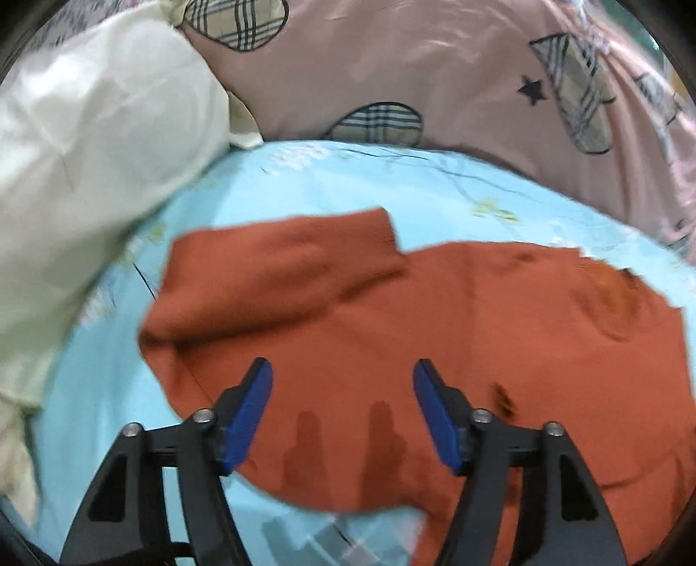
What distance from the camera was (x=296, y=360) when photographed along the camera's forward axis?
0.16 meters

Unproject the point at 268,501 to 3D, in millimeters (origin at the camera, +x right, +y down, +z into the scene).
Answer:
(-40, 113, 109)

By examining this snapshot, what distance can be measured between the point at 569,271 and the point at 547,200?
0.14m

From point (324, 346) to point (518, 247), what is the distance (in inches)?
8.06

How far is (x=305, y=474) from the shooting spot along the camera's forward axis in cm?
11.2

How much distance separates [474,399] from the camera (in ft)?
0.46

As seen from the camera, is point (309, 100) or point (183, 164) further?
point (309, 100)

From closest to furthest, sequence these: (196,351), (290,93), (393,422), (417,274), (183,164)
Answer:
1. (393,422)
2. (196,351)
3. (417,274)
4. (183,164)
5. (290,93)

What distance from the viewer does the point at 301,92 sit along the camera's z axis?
11.14 inches

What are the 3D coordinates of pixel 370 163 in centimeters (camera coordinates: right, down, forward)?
(3.3, -15.1, 28.8)

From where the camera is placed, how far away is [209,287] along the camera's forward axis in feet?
0.54

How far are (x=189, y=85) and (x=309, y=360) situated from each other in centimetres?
34.4

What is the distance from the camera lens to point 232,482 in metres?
0.11

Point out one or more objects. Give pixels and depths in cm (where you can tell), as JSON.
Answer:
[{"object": "orange knit sweater", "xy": [457, 331], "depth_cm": 17.0}, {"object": "light blue floral bedsheet", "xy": [305, 183], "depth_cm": 26.6}, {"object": "cream pillow", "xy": [87, 166]}]

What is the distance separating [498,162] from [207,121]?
0.40 metres

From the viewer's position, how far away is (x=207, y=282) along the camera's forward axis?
167 millimetres

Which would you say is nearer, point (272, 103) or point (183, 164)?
point (183, 164)

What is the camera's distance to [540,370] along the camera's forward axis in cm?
15.1
